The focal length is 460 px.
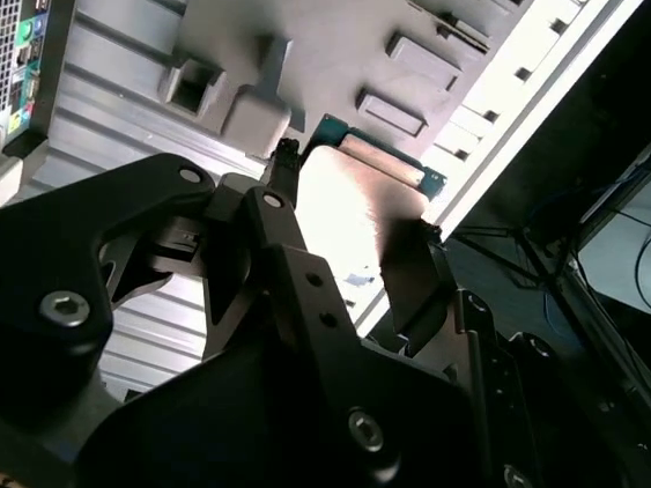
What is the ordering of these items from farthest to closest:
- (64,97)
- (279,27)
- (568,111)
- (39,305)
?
(568,111)
(64,97)
(279,27)
(39,305)

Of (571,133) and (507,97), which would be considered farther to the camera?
(571,133)

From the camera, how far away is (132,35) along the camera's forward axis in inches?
13.23

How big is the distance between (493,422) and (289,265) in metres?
0.04

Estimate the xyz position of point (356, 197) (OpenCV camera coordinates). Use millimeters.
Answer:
(10, -15, 142)

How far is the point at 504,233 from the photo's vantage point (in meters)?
1.41

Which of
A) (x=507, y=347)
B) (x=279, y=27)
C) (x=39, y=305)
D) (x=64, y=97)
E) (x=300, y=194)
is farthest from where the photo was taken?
(x=64, y=97)

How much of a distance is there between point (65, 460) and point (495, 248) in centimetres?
149.7

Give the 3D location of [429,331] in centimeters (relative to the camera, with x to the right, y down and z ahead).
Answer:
(2.8, 2.3, 12.4)

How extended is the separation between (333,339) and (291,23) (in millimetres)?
310

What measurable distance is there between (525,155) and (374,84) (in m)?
1.11

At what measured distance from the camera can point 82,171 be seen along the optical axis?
15.82 inches

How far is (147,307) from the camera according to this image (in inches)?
19.65

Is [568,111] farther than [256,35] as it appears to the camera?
Yes

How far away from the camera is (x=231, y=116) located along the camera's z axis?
0.23 m

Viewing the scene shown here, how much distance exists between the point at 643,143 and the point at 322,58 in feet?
3.55

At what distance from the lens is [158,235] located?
9.9 centimetres

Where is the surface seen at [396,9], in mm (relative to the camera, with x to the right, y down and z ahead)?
(51, -168, 326)

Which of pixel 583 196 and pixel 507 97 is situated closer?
pixel 507 97

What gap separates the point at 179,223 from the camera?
0.10 metres

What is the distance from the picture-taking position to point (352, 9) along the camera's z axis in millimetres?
325

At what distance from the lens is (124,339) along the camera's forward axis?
529 mm
